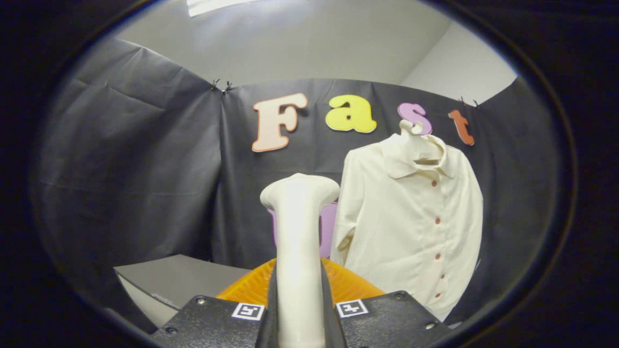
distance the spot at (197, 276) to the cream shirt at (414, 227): 54 cm
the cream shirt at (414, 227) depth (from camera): 31 cm
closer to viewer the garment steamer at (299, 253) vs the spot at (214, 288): The garment steamer at (299, 253)
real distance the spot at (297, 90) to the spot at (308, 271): 93 cm
